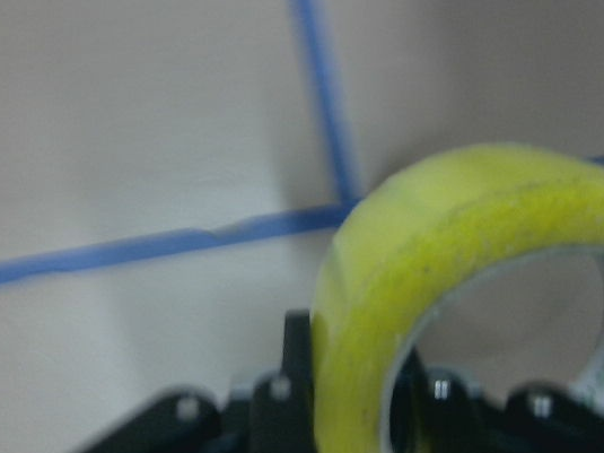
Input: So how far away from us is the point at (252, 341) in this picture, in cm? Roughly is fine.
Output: 24 cm, roughly.
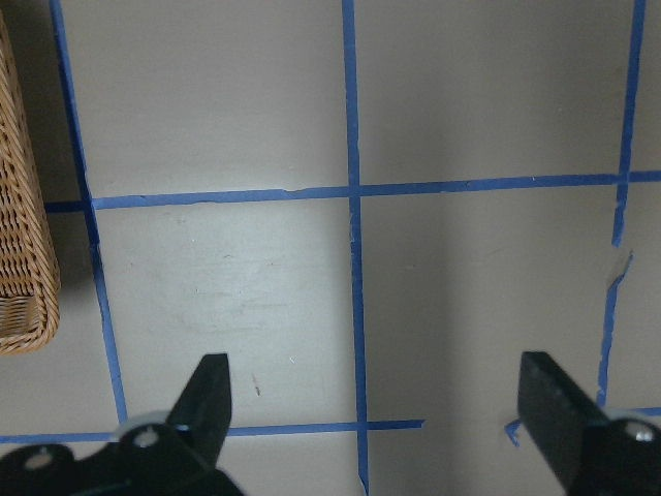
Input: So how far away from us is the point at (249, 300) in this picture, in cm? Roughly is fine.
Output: 44 cm, roughly.
